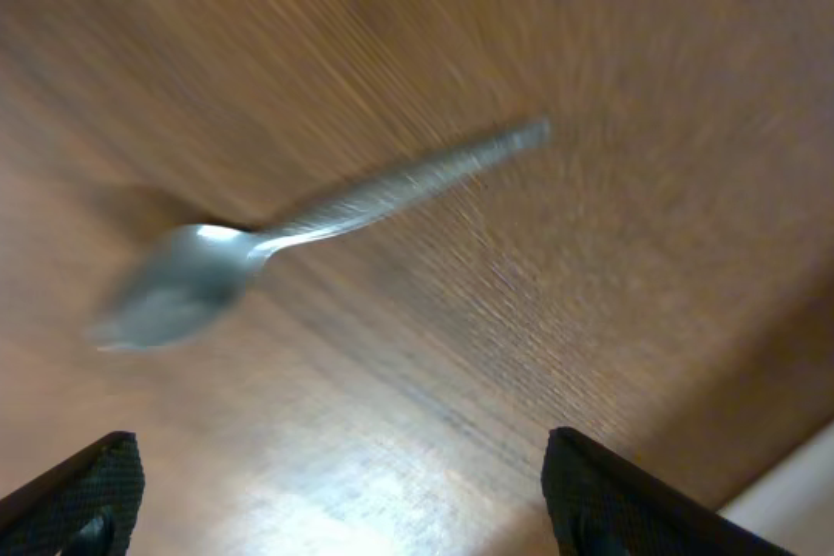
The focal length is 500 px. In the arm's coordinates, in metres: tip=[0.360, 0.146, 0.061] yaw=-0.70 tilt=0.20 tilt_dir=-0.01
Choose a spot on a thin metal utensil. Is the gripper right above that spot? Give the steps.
Thin metal utensil: at (187, 283)
Where the gripper would land: (311, 315)
Offset right in the image ≈ -0.037 m
Offset up in the image ≈ 0.012 m
Image right, in the arm's axes = (cos(yaw), sin(yaw)) = (cos(-0.70), sin(-0.70)) = (0.765, -0.644)
Image up, in the arm's axes = (-sin(yaw), cos(yaw)) = (0.644, 0.765)
Move = offset right · image right + offset up · image up = -0.037 · (0.765, -0.644) + 0.012 · (0.644, 0.765) = (-0.021, 0.033) m
Target = tip + move = (0.360, 0.146) + (-0.021, 0.033) = (0.339, 0.179) m
Length of the move = √((-0.021)² + 0.033²) = 0.039 m
Lined up (within 0.02 m)? 0.039 ≥ 0.02, so no
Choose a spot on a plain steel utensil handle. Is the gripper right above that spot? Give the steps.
Plain steel utensil handle: at (414, 183)
Where the gripper would land: (311, 315)
Offset right in the image ≈ 0.031 m
Offset up in the image ≈ 0.041 m
Image right, in the arm's axes = (cos(yaw), sin(yaw)) = (cos(-0.70), sin(-0.70)) = (0.765, -0.644)
Image up, in the arm's axes = (-sin(yaw), cos(yaw)) = (0.644, 0.765)
Move = offset right · image right + offset up · image up = 0.031 · (0.765, -0.644) + 0.041 · (0.644, 0.765) = (0.050, 0.011) m
Target = tip + move = (0.360, 0.146) + (0.050, 0.011) = (0.410, 0.157) m
Length of the move = √(0.050² + 0.011²) = 0.051 m
Lined up (within 0.02 m)? 0.051 ≥ 0.02, so no
